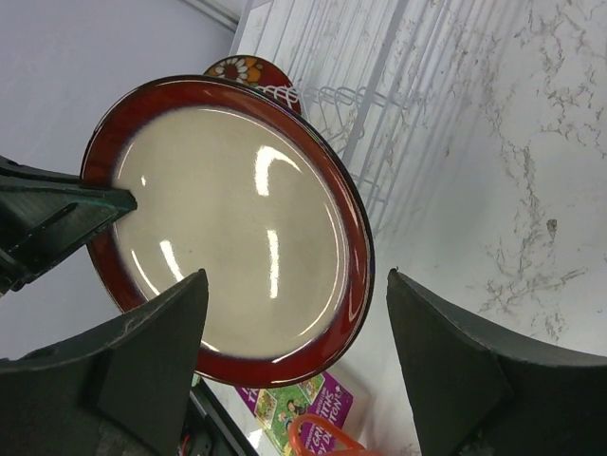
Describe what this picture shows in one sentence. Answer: A gripper holds a cream plate with a dark red-brown rim near a white wire rack on a marbled surface, with a patterned plate behind it and colourful items below.
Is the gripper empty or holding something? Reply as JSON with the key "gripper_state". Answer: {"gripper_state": "holding something"}
What's the fingertip-to-target distance if the target is the small patterned plate seen at (242, 69)? Answer: about 0.446 m
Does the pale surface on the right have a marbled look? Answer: Yes, it does.
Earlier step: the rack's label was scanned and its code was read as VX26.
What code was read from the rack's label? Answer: VX26
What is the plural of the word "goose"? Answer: The plural of "goose" is "geese".
